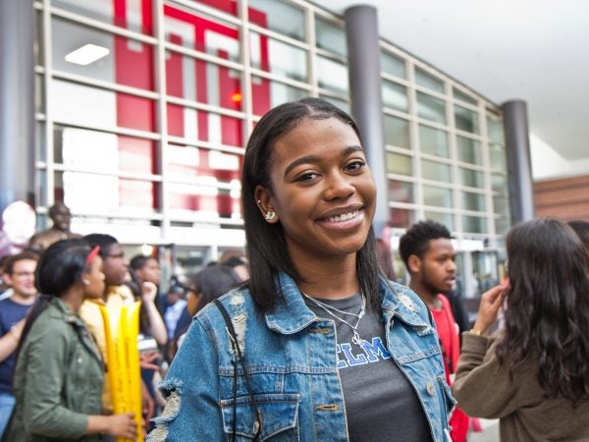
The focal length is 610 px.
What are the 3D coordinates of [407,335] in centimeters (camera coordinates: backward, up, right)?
(-142, -27, 26)

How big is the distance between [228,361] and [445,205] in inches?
556

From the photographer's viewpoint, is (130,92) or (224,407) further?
(130,92)

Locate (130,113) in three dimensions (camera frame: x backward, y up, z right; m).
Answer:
(-9.02, 1.59, -2.43)

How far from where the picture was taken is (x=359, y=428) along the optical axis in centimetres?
123

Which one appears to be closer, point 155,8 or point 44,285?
point 44,285

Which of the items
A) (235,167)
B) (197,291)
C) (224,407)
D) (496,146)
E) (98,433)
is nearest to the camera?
(224,407)

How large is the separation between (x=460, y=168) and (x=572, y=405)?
14.1 m

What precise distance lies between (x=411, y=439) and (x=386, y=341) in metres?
0.21

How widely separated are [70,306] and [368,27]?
32.7 ft

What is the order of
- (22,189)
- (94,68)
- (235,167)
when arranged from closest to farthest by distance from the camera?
(22,189), (94,68), (235,167)

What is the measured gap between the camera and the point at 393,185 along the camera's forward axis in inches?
515

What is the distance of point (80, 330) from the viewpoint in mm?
2827

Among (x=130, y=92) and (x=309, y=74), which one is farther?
(x=309, y=74)

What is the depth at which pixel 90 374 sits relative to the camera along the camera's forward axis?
111 inches

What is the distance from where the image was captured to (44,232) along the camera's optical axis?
18.5ft

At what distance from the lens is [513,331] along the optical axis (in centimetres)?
204

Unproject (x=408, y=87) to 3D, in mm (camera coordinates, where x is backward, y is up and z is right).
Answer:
(-13848, 3029, 2606)

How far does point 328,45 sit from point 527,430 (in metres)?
10.9

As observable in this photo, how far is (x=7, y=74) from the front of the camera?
271 inches

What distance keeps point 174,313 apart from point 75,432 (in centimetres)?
387

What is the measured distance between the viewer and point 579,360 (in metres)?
1.92

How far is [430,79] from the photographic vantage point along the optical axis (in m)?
14.8
